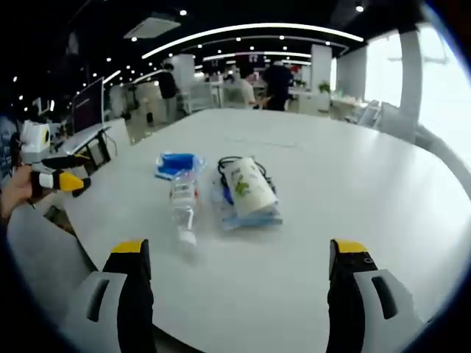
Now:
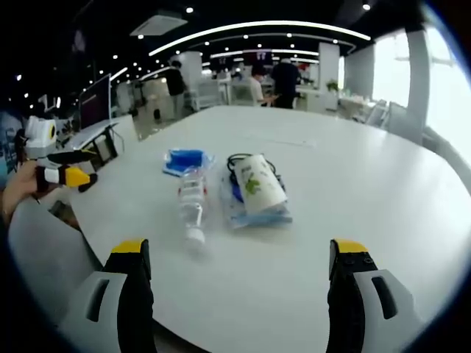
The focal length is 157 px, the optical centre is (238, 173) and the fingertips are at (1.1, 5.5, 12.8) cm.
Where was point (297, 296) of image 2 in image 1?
[291, 296]
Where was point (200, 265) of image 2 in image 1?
[193, 267]
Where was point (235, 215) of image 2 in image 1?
[226, 217]
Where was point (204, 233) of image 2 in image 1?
[195, 235]
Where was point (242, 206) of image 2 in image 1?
[232, 208]
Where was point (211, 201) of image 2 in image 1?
[202, 204]
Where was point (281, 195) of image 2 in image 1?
[271, 197]
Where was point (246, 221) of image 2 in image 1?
[237, 223]
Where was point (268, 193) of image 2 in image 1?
[258, 195]
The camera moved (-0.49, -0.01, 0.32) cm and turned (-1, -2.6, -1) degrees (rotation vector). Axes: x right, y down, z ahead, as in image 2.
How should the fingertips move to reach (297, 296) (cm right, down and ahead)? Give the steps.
Match in image 1: (291, 296)
Lens distortion: too large to triangulate
Depth ≈ 14.2 cm
Right of the camera ≈ 7.5 cm
Down from the camera ≈ 15.8 cm
Offset = (right, down, depth) - fingertips = (7.5, 15.8, 14.2) - (1.1, 5.5, 12.8) = (6.4, 10.3, 1.4) cm
Between the fingers? no
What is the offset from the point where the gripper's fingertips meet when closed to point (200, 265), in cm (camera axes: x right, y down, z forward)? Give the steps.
Match in image 1: (193, 267)
Lens distortion: too large to triangulate
Depth ≈ 19.0 cm
Right of the camera ≈ -5.4 cm
Down from the camera ≈ 13.2 cm
Offset = (right, down, depth) - fingertips = (-5.4, 13.2, 19.0) - (1.1, 5.5, 12.8) = (-6.5, 7.7, 6.2) cm
Between the fingers? no
